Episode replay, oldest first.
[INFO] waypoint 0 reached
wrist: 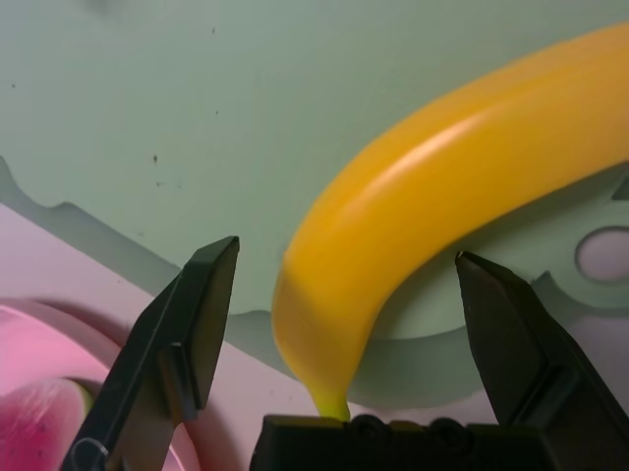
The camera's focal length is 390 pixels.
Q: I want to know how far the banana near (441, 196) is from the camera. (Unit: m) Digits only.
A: 0.099
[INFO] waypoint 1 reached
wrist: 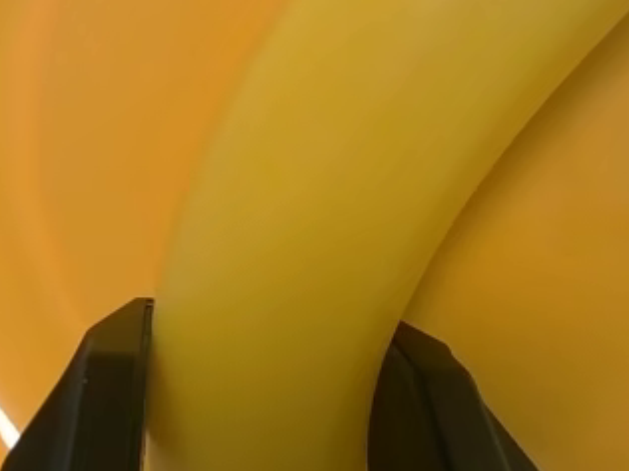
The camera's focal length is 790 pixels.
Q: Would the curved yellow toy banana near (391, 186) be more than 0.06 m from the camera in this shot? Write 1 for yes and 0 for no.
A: 1
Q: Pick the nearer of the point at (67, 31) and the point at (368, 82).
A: point at (368, 82)
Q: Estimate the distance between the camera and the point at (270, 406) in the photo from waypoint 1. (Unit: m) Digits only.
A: 0.109
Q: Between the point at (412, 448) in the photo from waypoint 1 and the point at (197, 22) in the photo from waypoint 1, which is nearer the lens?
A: point at (412, 448) in the photo from waypoint 1
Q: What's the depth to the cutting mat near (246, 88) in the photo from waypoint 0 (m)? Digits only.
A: 0.143
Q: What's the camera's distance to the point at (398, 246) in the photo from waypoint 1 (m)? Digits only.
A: 0.104
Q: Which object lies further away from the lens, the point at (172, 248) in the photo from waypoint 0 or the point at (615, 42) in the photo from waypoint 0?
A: point at (172, 248) in the photo from waypoint 0
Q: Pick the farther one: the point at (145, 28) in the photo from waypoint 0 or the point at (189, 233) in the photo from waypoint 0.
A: point at (189, 233) in the photo from waypoint 0
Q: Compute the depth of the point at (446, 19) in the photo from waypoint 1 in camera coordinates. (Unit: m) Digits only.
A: 0.097
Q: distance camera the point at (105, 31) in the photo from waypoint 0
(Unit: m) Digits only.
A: 0.153
